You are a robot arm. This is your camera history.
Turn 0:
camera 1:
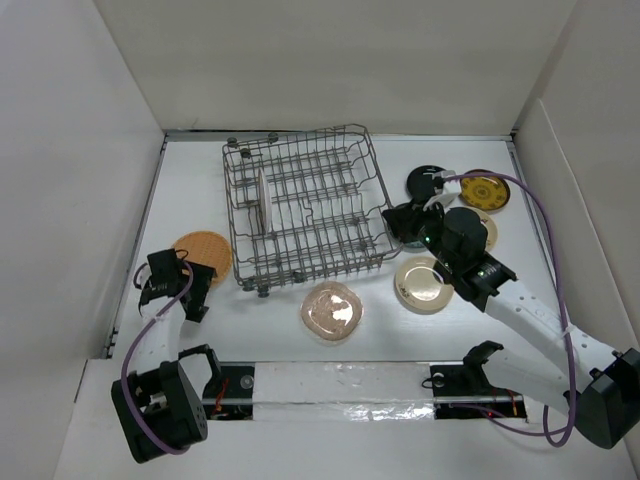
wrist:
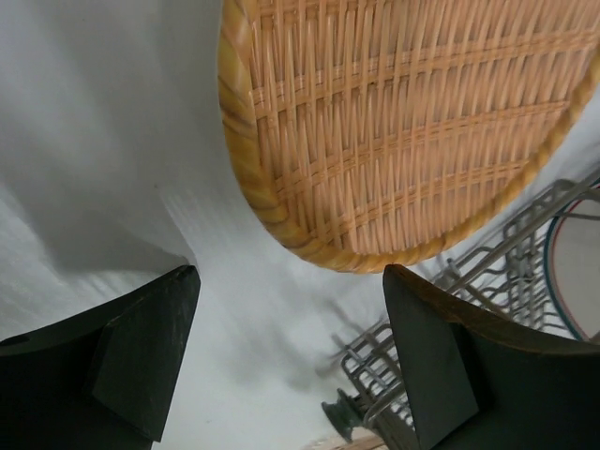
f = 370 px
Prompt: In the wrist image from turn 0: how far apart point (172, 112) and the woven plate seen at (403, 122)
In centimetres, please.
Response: 8.5

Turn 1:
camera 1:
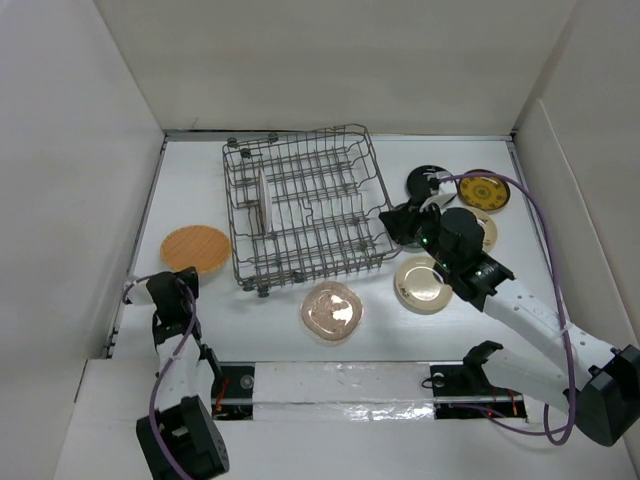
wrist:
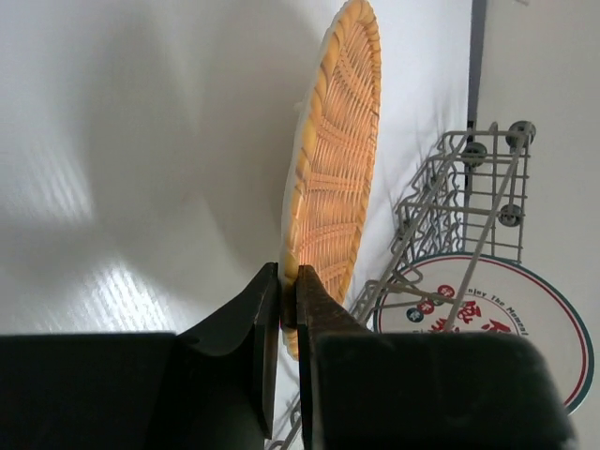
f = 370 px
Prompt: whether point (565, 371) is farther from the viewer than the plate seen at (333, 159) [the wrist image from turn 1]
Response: Yes.

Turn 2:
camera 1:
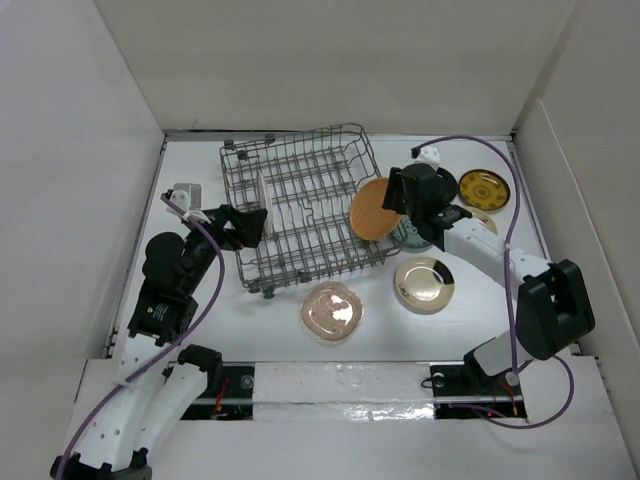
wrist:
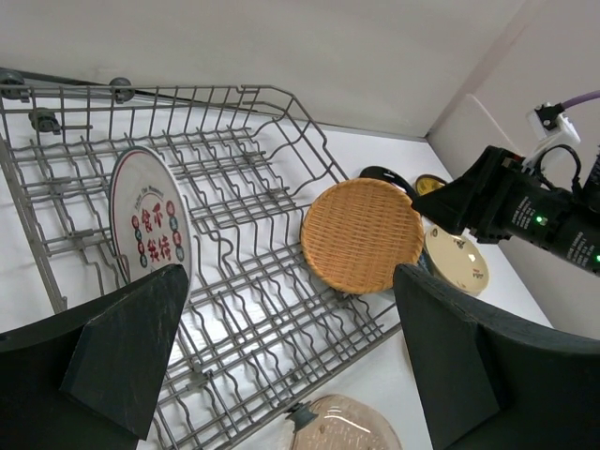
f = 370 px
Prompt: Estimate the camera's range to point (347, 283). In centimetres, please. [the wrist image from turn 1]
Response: 23.7

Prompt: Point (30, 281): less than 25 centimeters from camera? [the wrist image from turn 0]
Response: Yes.

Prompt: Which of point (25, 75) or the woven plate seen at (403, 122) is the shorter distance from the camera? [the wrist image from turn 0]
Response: point (25, 75)

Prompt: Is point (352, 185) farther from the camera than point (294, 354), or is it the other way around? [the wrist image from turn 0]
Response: point (294, 354)

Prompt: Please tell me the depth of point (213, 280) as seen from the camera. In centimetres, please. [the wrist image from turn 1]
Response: 18.2

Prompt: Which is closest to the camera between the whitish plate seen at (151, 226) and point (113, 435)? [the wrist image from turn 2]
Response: point (113, 435)

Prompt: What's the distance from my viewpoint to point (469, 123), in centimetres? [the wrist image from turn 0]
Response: 15.8

